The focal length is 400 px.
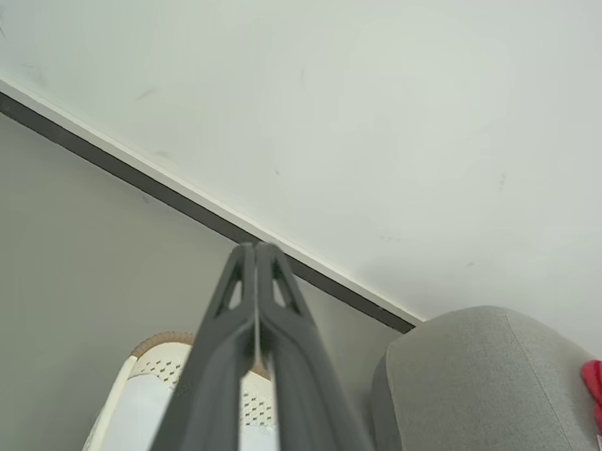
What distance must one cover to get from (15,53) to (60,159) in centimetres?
19.0

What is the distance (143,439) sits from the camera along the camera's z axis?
42.2cm

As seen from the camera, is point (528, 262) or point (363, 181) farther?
point (528, 262)

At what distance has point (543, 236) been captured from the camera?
2.862ft

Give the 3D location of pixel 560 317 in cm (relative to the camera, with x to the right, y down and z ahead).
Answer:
(62.1, 22.3, 102.8)

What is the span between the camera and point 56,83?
2.083ft

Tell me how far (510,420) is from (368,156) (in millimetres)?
454

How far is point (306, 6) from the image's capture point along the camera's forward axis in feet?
1.939

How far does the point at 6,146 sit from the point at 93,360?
41.3cm

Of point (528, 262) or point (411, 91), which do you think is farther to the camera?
point (528, 262)

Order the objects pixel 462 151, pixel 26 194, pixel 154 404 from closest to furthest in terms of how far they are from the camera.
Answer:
pixel 154 404, pixel 26 194, pixel 462 151

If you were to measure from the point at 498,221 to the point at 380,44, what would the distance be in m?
0.442

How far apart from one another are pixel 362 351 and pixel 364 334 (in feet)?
0.181

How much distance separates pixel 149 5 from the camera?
57.3 centimetres

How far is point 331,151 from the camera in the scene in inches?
29.04

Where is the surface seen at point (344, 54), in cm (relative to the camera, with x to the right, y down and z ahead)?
(6.9, -26.9, 63.6)

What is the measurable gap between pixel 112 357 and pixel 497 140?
719 mm

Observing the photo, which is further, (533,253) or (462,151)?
(533,253)

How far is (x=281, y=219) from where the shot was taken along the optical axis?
2.720ft

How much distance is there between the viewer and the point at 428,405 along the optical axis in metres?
0.629

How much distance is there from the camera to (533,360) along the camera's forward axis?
0.588m

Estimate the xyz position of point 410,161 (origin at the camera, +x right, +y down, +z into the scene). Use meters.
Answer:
(0.199, -0.117, 0.756)

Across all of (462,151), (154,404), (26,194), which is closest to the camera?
(154,404)
